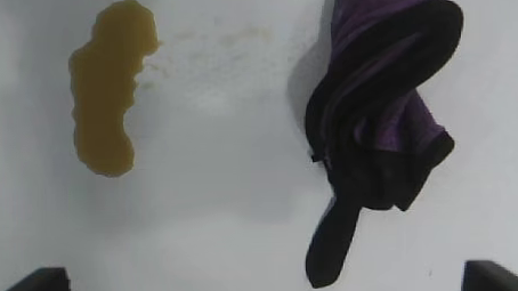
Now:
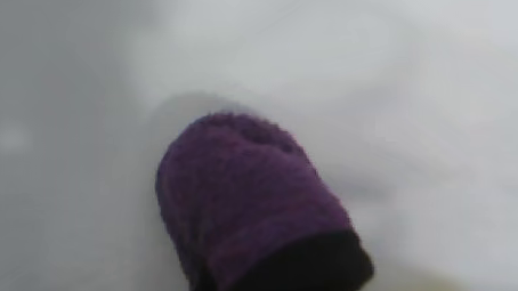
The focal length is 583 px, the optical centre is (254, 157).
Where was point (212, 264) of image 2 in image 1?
on the gripper
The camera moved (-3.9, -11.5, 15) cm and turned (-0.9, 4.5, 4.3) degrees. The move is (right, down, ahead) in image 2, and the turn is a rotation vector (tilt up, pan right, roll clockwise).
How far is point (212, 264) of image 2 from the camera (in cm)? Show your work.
In image 1: it moves with the camera, so can't triangulate
Estimated depth ≈ 10.4 cm
